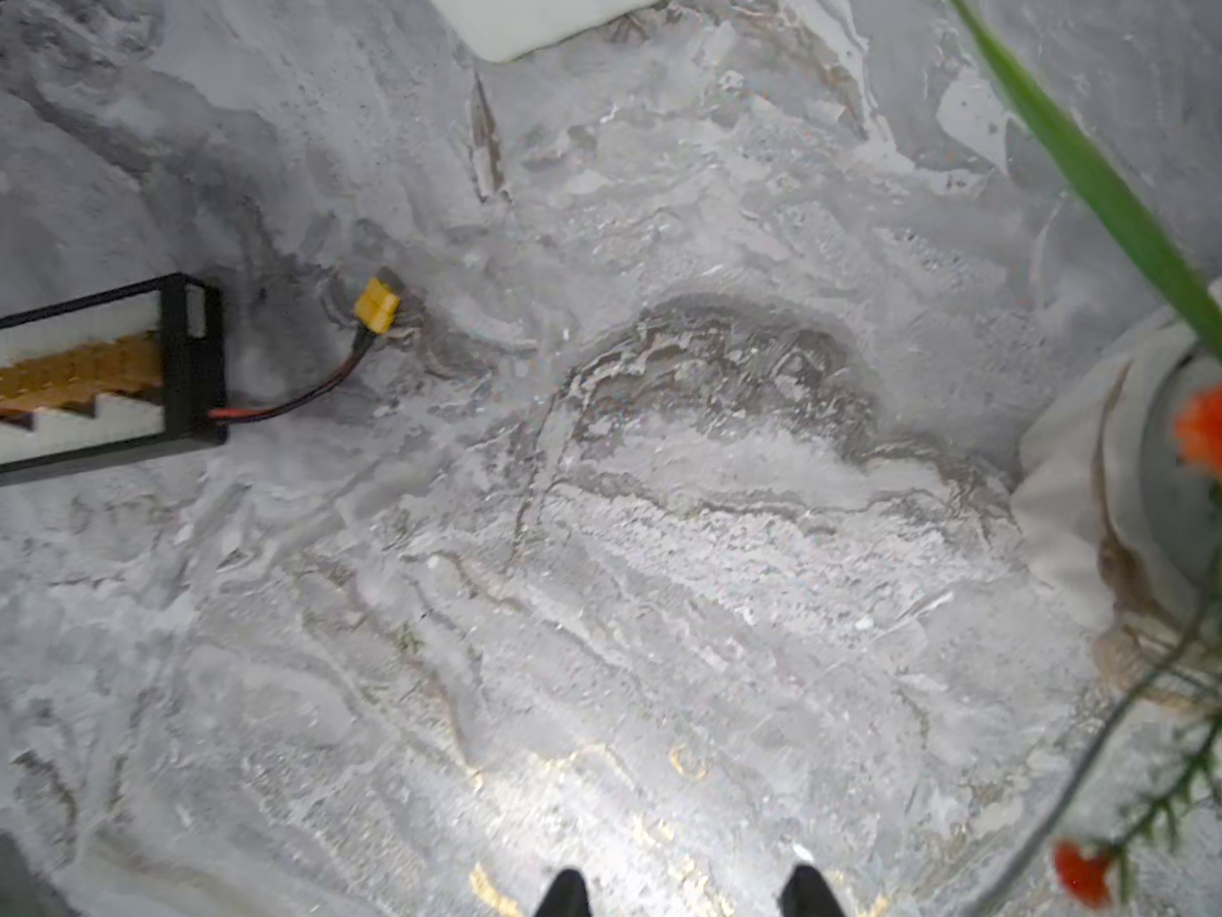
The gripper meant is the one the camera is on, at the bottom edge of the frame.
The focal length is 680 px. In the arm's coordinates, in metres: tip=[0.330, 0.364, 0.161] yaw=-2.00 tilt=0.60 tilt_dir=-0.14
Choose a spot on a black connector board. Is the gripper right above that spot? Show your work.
Black connector board: pixel (85, 384)
Where the gripper would land: (777, 730)
Gap right in the picture: about -0.281 m
Gap up in the picture: about 0.123 m
Picture right, in the arm's axes = (cos(yaw), sin(yaw)) = (cos(-2.00), sin(-2.00)) = (-0.416, -0.909)
Picture up, in the arm's axes = (-sin(yaw), cos(yaw)) = (0.909, -0.416)
Move = gap right * picture right + gap up * picture up = -0.281 * (-0.416, -0.909) + 0.123 * (0.909, -0.416) = (0.229, 0.204) m
Goal = tip + move = (0.330, 0.364) + (0.229, 0.204) = (0.559, 0.568) m
Distance to move = sqrt(0.229^2 + 0.204^2) = 0.307 m
Lined up (within 0.02 m)? 0.307 >= 0.02, so no
